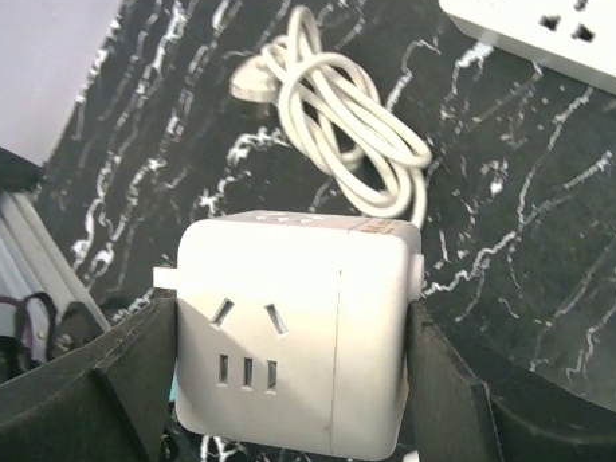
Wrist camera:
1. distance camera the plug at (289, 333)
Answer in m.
roughly 0.138 m
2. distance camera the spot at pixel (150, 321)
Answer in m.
roughly 0.127 m
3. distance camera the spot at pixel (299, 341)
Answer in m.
roughly 0.138 m
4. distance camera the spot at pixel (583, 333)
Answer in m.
roughly 0.286 m
